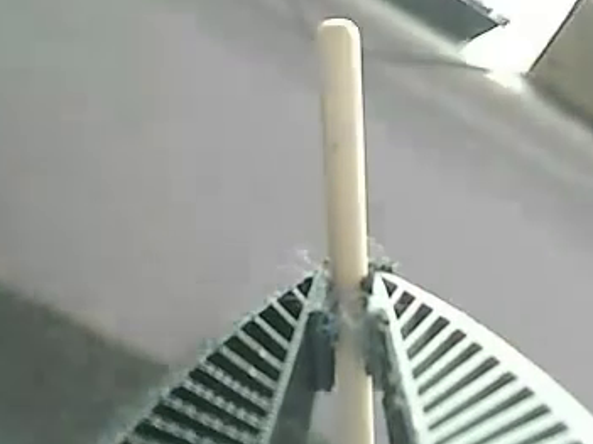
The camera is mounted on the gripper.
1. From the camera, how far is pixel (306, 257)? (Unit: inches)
About 18.5 inches
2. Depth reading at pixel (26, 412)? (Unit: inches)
About 17.4 inches
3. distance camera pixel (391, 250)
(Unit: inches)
About 18.2 inches
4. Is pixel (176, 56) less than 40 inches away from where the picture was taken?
Yes
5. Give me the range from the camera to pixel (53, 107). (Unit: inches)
About 18.0 inches
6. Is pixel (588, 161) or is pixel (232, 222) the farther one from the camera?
Pixel (232, 222)
